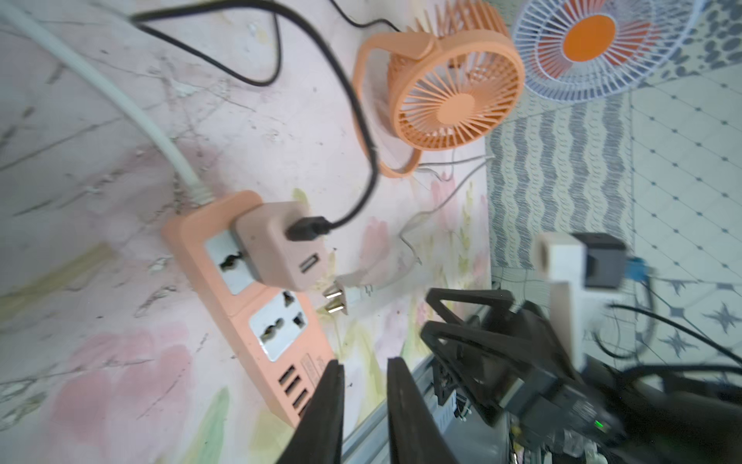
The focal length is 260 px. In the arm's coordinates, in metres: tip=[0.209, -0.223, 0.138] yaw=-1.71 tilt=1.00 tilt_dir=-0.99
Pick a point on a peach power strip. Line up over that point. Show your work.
Peach power strip: pixel (279, 331)
Where the gripper would land: (249, 330)
Offset right in the image ≈ 0.020 m
Offset up in the image ≈ -0.005 m
Image right, in the arm's axes = (cos(yaw), sin(yaw)) = (cos(-1.71), sin(-1.71)) = (-0.139, -0.990)
Image up, in the arm's axes = (-sin(yaw), cos(yaw)) = (0.990, -0.139)
Move = offset right × image right + offset up × image up = 0.020 × (-0.139, -0.990) + (-0.005) × (0.990, -0.139) = (-0.008, -0.019) m
Target = tip + move = (0.209, -0.223) + (-0.008, -0.019) = (0.201, -0.242) m
Length of the move = √((-0.008)² + (-0.019)²) = 0.021 m
Lined up to begin with (within 0.02 m)? 0.021 ≥ 0.02, so no
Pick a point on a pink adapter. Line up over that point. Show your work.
Pink adapter: pixel (273, 249)
Where the gripper would land: (249, 330)
Offset right in the image ≈ -0.010 m (measured parallel to the ground, though from here the point appears right of the landing spot)
Offset up in the image ≈ 0.043 m
Image right, in the arm's axes = (cos(yaw), sin(yaw)) = (cos(-1.71), sin(-1.71)) = (-0.139, -0.990)
Image up, in the arm's axes = (-sin(yaw), cos(yaw)) = (0.990, -0.139)
Move = offset right × image right + offset up × image up = -0.010 × (-0.139, -0.990) + 0.043 × (0.990, -0.139) = (0.044, 0.004) m
Target = tip + move = (0.209, -0.223) + (0.044, 0.004) = (0.253, -0.219) m
Length of the move = √(0.044² + 0.004²) = 0.044 m
Lined up to begin with (within 0.02 m)? 0.044 ≥ 0.02, so no
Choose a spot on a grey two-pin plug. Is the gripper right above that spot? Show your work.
Grey two-pin plug: pixel (341, 299)
Where the gripper would land: (249, 330)
Offset right in the image ≈ 0.101 m
Offset up in the image ≈ 0.003 m
Image right, in the arm's axes = (cos(yaw), sin(yaw)) = (cos(-1.71), sin(-1.71)) = (-0.139, -0.990)
Image up, in the arm's axes = (-sin(yaw), cos(yaw)) = (0.990, -0.139)
Move = offset right × image right + offset up × image up = 0.101 × (-0.139, -0.990) + 0.003 × (0.990, -0.139) = (-0.011, -0.100) m
Target = tip + move = (0.209, -0.223) + (-0.011, -0.100) = (0.198, -0.323) m
Length of the move = √((-0.011)² + (-0.100)²) = 0.101 m
Lined up (within 0.02 m)? 0.101 ≥ 0.02, so no
